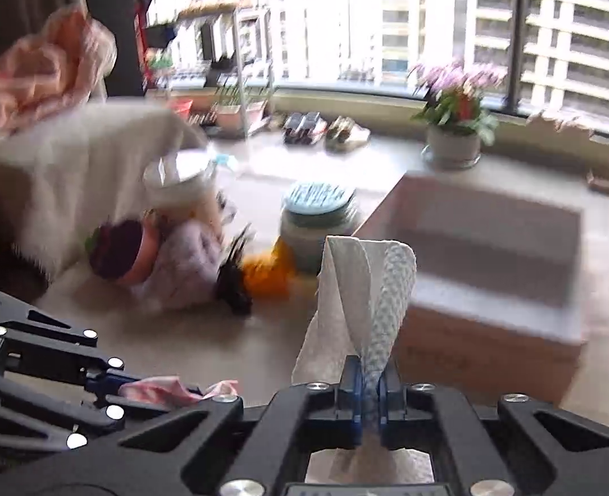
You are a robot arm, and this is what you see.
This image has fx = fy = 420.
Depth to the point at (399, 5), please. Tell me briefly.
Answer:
6.7 ft.
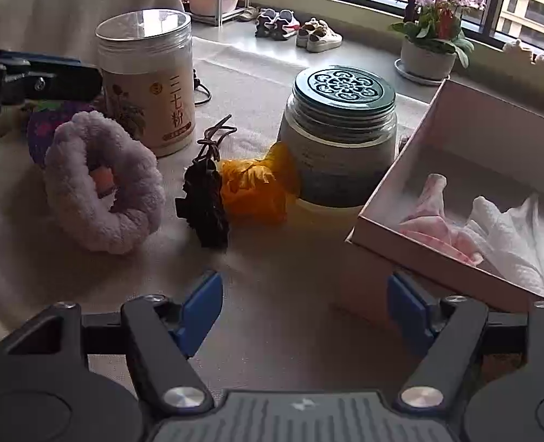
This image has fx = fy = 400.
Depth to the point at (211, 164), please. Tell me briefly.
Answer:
0.8 ft.
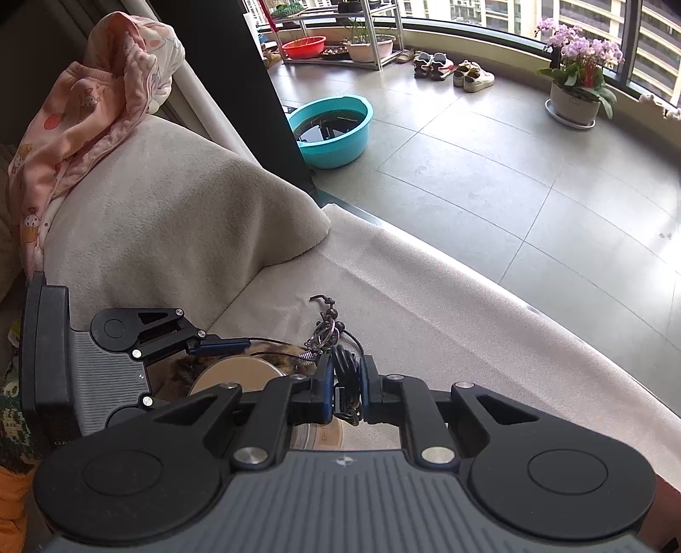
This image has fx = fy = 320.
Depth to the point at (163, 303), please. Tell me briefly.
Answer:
0.8 ft.
